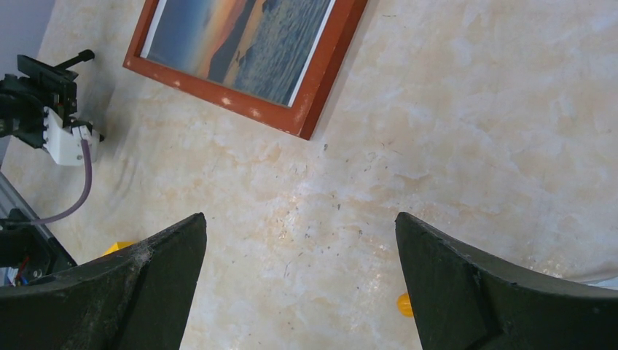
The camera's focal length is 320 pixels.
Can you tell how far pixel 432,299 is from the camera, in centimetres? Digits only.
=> 10.6
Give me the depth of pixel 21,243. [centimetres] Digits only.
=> 52.5
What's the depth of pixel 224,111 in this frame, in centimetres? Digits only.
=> 36.4
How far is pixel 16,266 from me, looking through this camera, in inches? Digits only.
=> 20.7
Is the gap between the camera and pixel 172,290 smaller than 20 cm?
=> yes
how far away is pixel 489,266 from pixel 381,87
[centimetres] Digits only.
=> 21.4
